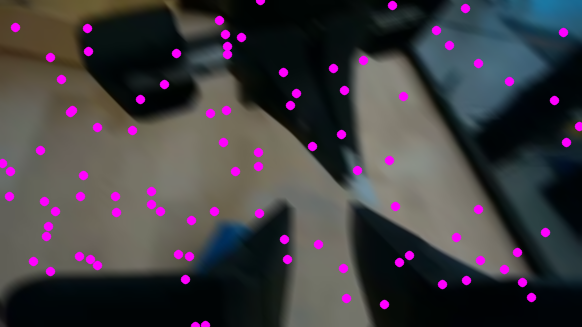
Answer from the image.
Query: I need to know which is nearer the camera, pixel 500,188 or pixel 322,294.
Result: Pixel 322,294.
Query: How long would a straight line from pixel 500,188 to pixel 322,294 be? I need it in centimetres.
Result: 34.1 cm.
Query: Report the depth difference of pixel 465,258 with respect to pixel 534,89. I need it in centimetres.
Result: -43.8 cm.
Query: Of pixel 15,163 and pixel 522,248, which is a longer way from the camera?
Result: Pixel 522,248.
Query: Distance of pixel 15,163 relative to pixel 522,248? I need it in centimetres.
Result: 61.8 cm.
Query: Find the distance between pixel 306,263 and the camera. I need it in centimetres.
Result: 31.5 cm.
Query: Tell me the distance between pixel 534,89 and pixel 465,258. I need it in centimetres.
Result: 71.1 cm.
